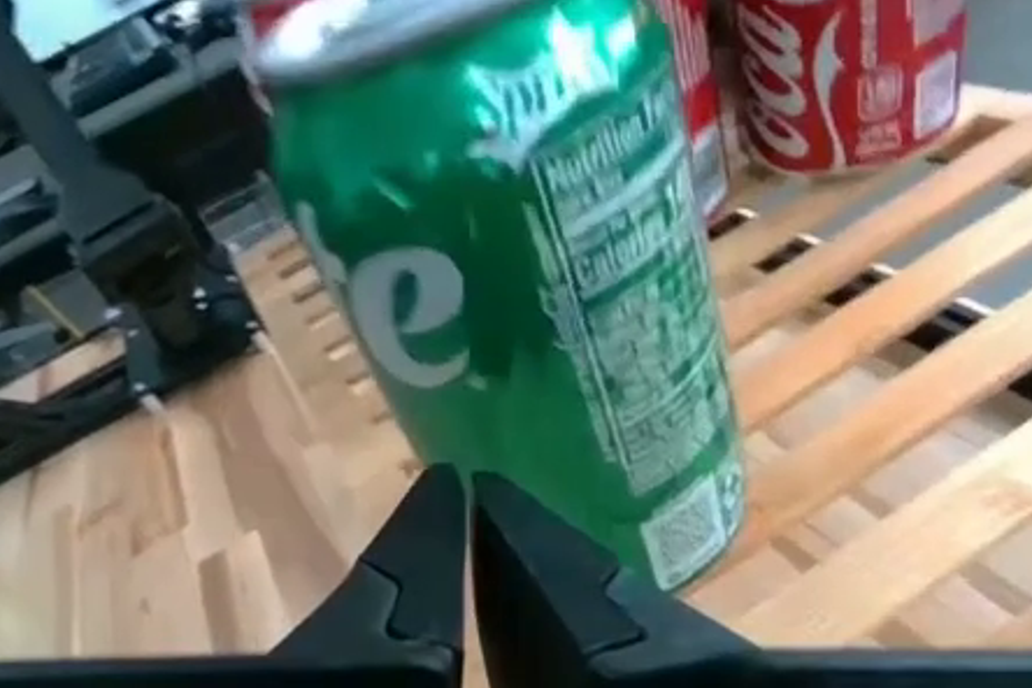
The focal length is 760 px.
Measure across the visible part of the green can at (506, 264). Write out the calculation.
Actual span ≈ 6.5 cm
Edges: (333, 295), (702, 231)
Span in pixels = √((702 − 333)² + (295 − 231)²) = 375 px
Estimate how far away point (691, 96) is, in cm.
21.9
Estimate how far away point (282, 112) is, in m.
0.125
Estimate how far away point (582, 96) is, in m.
0.107
